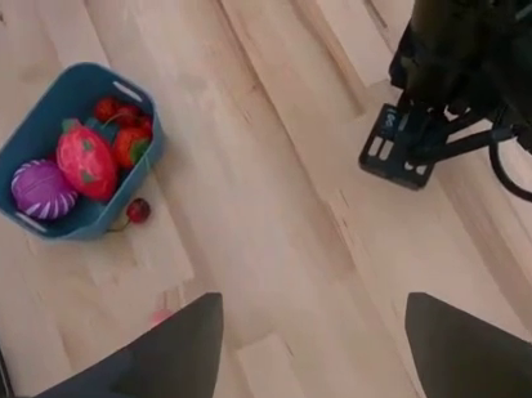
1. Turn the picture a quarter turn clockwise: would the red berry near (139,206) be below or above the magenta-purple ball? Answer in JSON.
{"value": "below"}
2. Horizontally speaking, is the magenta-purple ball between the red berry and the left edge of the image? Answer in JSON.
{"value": "yes"}
